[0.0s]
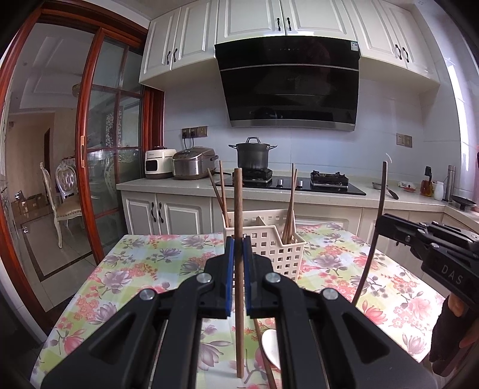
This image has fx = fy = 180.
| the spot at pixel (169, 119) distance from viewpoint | 62 in |
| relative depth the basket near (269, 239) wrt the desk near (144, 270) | -3 in |
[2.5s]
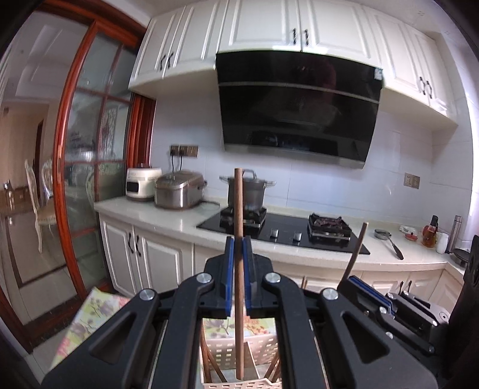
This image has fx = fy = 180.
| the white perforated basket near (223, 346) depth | 9 in |
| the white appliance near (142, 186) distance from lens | 43 in |
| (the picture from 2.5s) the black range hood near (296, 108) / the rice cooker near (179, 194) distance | 32 in |
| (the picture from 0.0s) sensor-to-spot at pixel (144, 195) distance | 43 in |
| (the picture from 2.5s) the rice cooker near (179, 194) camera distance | 40 in |
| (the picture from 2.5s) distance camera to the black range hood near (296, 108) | 35 in |
